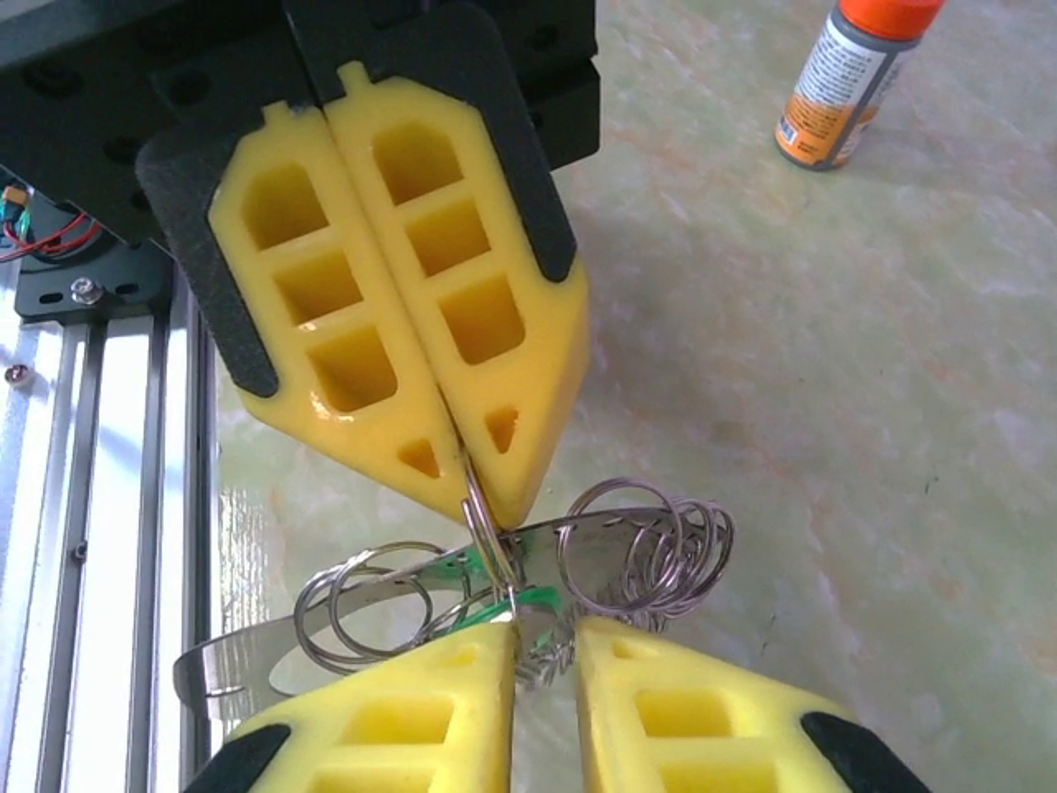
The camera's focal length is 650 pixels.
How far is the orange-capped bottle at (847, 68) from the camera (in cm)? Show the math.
Real span ≈ 5.0 cm
Opposite edges: (813, 47), (886, 92)
Apparent span = sqrt((886 - 813)^2 + (92 - 47)^2) = 86 px
Depth = focal length * real span / apparent span = 650 * 5.0 / 86 = 37.8 cm
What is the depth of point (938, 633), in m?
0.280
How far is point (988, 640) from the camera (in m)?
0.280
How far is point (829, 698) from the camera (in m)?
0.264
